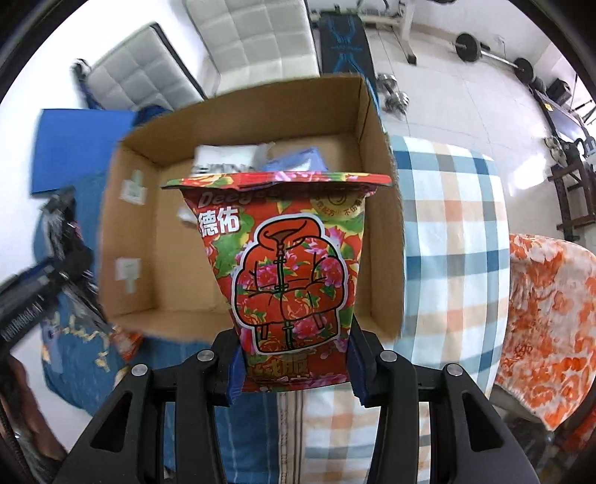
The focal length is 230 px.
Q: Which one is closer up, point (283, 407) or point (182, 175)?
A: point (283, 407)
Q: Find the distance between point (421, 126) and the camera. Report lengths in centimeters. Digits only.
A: 95.7
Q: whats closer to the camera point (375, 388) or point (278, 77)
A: point (375, 388)
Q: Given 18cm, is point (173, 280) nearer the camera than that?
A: no
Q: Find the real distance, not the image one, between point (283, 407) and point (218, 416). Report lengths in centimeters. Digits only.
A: 11.4
